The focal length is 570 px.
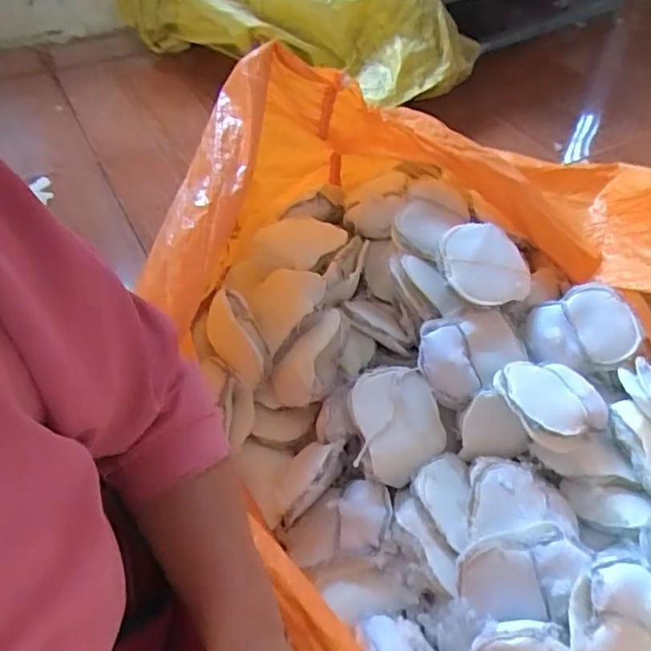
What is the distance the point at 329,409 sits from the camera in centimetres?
88.0

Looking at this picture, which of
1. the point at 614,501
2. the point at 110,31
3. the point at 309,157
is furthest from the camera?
the point at 110,31

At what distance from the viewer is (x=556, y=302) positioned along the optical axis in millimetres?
952

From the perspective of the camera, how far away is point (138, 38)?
1790 millimetres

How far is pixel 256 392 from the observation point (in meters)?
0.95

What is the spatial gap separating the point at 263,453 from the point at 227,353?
0.17 m

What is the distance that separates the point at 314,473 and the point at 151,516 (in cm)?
46.6

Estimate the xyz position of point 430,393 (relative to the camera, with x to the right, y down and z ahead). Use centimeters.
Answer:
(16.2, 10.4, 87.3)

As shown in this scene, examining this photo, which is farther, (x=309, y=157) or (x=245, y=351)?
(x=309, y=157)

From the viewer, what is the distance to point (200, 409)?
0.40 m

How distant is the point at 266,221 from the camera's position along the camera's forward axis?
108.4 cm

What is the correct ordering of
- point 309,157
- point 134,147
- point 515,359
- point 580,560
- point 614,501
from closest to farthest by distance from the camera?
point 580,560, point 614,501, point 515,359, point 309,157, point 134,147

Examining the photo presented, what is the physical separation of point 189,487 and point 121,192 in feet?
4.10

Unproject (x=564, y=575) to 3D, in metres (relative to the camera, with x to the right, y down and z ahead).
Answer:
(0.299, 0.313, 0.711)

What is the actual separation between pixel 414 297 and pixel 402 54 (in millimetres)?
946

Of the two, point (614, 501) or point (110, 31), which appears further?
point (110, 31)

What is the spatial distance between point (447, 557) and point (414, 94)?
1.32 metres

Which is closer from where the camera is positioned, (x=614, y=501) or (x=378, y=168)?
(x=614, y=501)

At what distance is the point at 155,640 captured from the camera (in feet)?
1.22

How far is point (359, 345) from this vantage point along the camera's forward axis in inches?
37.53

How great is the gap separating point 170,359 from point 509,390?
572 mm

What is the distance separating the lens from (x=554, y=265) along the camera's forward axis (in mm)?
1039

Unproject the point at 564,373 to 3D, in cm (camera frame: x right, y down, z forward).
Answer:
(36.9, 7.4, 87.5)
